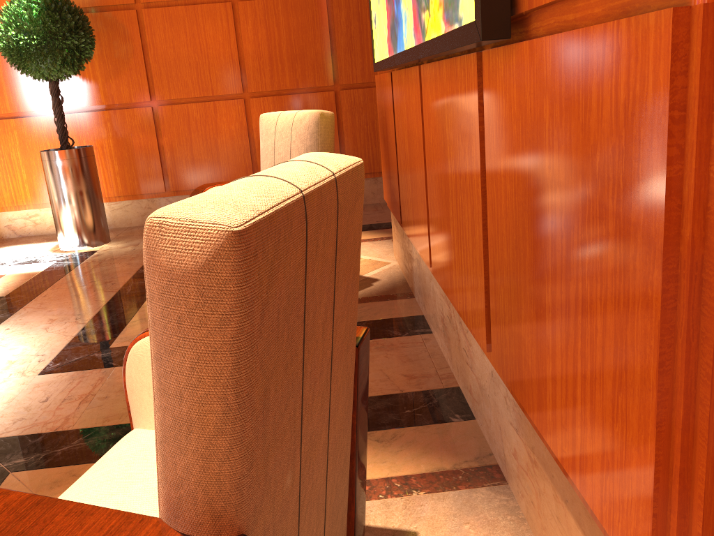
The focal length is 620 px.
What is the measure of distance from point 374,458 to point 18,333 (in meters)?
2.21

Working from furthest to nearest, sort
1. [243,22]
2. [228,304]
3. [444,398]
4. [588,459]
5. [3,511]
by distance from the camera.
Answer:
[243,22]
[444,398]
[588,459]
[3,511]
[228,304]

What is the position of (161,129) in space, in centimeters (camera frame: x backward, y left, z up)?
(-543, 172, 100)

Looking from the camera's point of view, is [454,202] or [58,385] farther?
[58,385]

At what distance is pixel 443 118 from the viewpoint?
1.85 m

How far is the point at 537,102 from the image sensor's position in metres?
1.07

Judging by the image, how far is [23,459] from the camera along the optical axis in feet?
6.51

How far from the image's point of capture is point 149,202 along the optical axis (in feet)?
18.4

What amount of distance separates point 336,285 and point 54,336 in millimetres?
2553

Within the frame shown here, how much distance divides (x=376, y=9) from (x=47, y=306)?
245 centimetres

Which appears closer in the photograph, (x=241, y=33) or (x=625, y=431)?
(x=625, y=431)

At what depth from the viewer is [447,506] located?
1.60 meters

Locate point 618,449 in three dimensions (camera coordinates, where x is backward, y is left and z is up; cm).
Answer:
(-89, -37, -30)

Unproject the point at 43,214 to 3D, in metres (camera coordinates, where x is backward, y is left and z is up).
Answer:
(-5.58, 2.83, 0.26)

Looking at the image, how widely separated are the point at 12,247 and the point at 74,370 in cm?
311

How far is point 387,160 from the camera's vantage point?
137 inches

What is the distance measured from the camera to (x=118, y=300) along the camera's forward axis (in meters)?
3.53

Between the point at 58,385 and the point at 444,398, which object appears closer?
the point at 444,398

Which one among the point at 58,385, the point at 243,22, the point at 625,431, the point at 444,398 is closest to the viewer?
the point at 625,431

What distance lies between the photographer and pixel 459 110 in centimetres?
164

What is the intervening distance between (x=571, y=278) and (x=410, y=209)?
1775mm

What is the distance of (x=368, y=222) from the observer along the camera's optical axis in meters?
4.97

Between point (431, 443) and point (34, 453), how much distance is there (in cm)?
129
